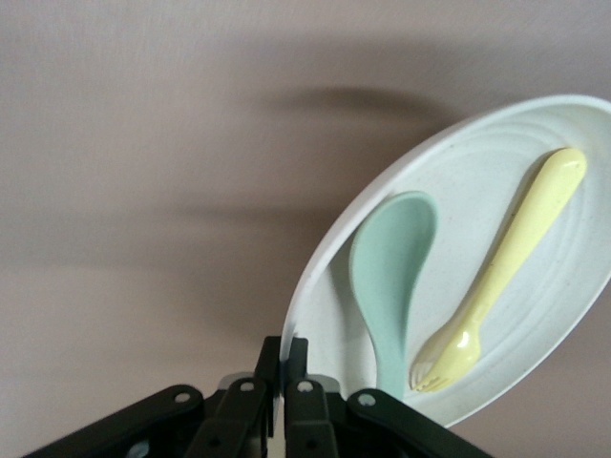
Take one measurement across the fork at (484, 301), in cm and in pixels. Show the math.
Actual size ≈ 13.4 cm
Endpoints: (425, 391), (582, 154)
Apparent size = √((582 - 425)² + (391 - 154)²) = 284 px
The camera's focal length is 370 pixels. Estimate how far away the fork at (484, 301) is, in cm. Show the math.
Depth = focal length × actual size / apparent size = 370 × 13.4 / 284 = 17.5 cm
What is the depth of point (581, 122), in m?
0.14
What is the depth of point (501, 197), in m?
0.15
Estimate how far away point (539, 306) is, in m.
0.20
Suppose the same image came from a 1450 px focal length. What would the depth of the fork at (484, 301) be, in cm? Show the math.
Depth = focal length × actual size / apparent size = 1450 × 13.4 / 284 = 68.4 cm
